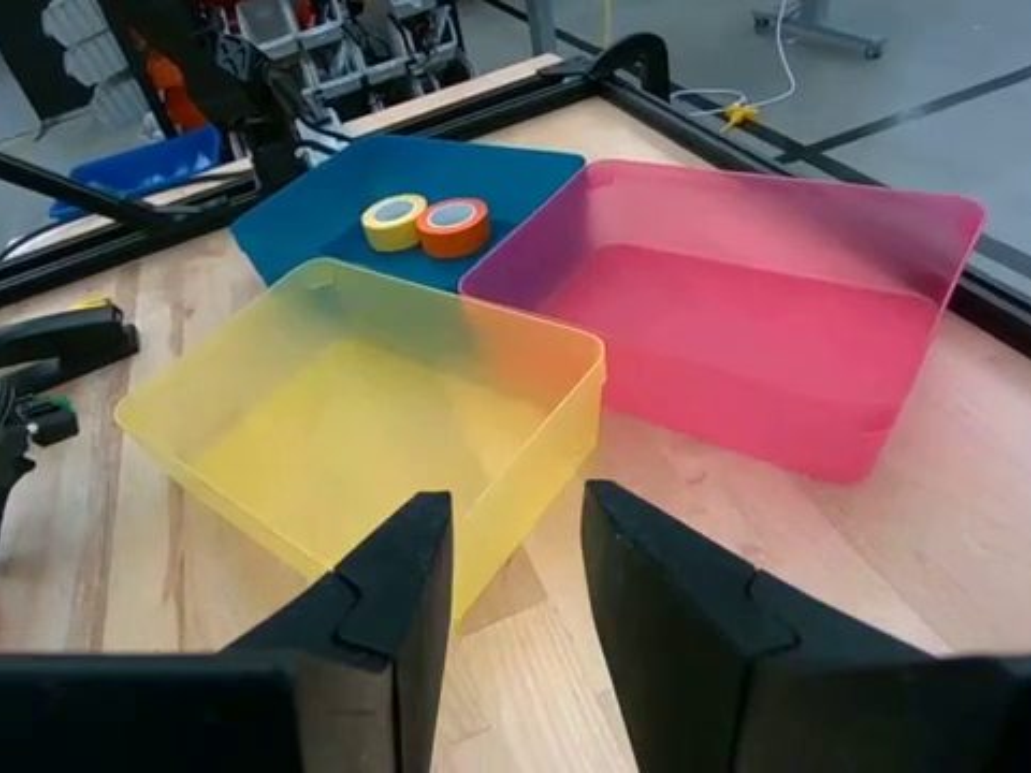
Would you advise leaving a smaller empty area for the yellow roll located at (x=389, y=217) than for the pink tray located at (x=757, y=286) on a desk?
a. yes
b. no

a.

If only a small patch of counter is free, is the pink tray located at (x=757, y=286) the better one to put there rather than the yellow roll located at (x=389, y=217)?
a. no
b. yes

a.

